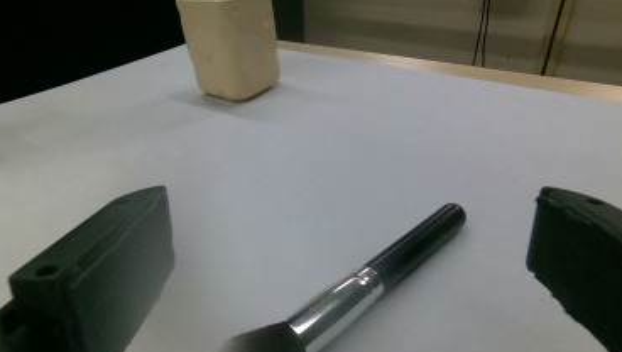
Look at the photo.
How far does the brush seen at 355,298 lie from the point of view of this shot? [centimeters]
17.2 cm, roughly.
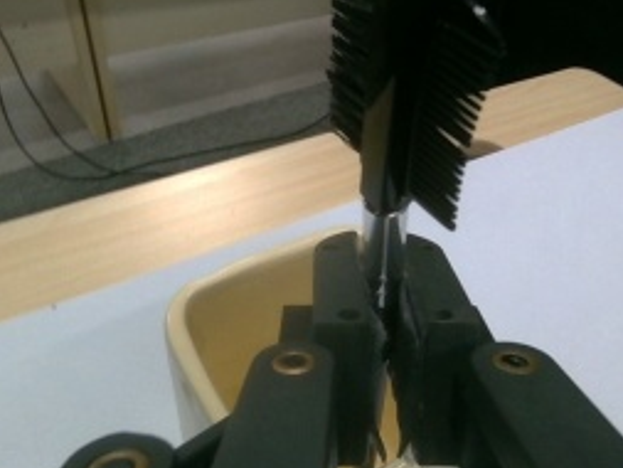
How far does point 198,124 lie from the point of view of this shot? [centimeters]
160.7 cm, roughly.
